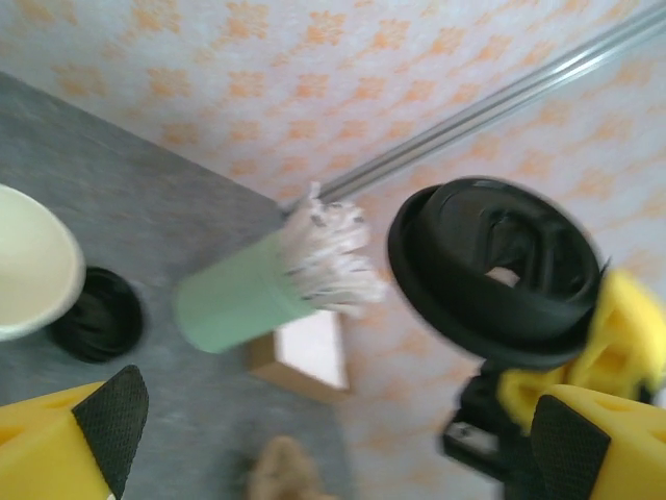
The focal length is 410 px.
[request] Trading the positions of the mint-green cup and the black lid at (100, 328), which of them, the black lid or the mint-green cup, moves to the left?
(A) the mint-green cup (B) the black lid
[reply] A
[request] If this photo were flipped top to bottom, would the mint-green cup appear to the right or left of the black lid?
(A) left (B) right
[reply] B
